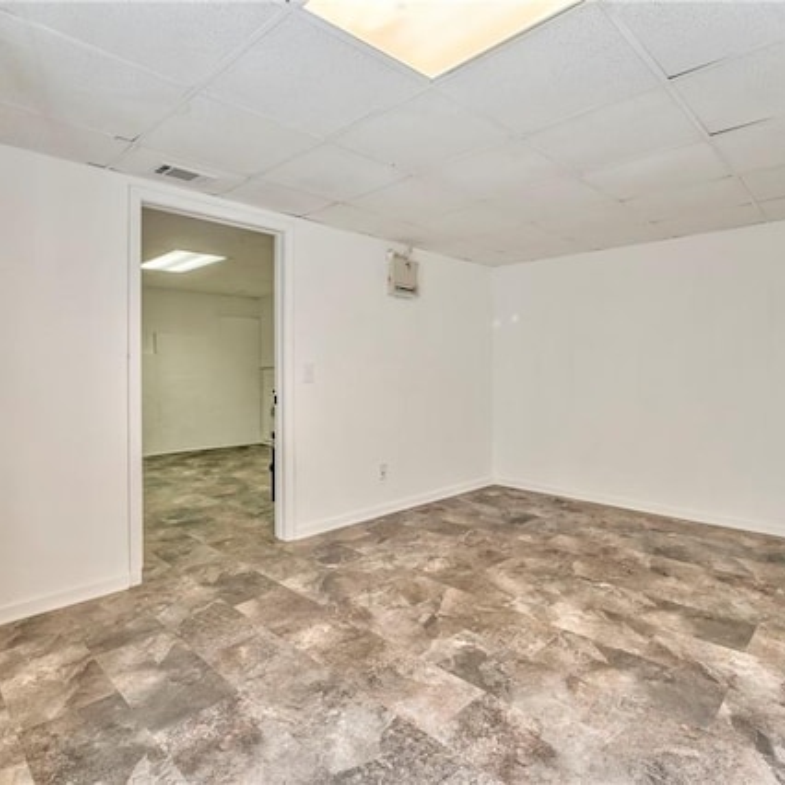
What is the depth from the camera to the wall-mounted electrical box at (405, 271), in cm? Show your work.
Edges: (402, 252), (402, 296)
Real size across the view ≈ 38.5 cm
Size in the image = 296 − 252 = 44 px
Focal length ≈ 530 px
Distance = focal length × real size / size in the image = 530 × 38.5 / 44 = 463.8 cm
